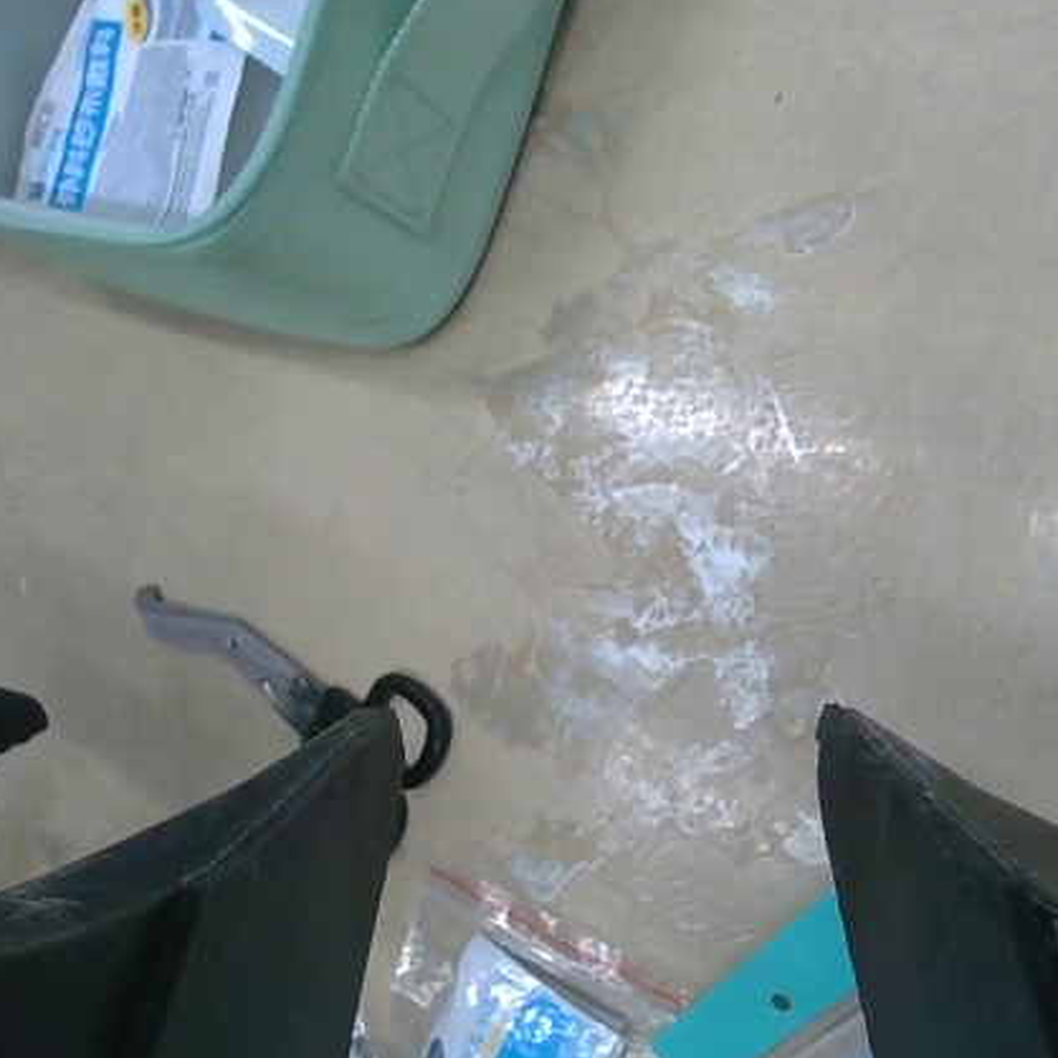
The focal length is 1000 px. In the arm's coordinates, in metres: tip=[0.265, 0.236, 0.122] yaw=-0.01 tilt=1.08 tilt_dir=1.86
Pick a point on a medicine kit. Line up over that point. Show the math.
Medicine kit: at (342, 224)
Where the gripper would land: (818, 736)
Gap right in the image ≈ -0.099 m
Gap up in the image ≈ 0.128 m
Image right, in the arm's axes = (cos(yaw), sin(yaw)) = (cos(-0.01), sin(-0.01)) = (1.000, -0.010)
Image up, in the arm's axes = (-sin(yaw), cos(yaw)) = (0.010, 1.000)
Move = gap right · image right + gap up · image up = -0.099 · (1.000, -0.010) + 0.128 · (0.010, 1.000) = (-0.098, 0.129) m
New position = tip + move = (0.265, 0.236) + (-0.098, 0.129) = (0.167, 0.365) m
Distance to move = √((-0.098)² + 0.129²) = 0.162 m
Lined up already (within 0.02 m)? 0.162 ≥ 0.02, so no
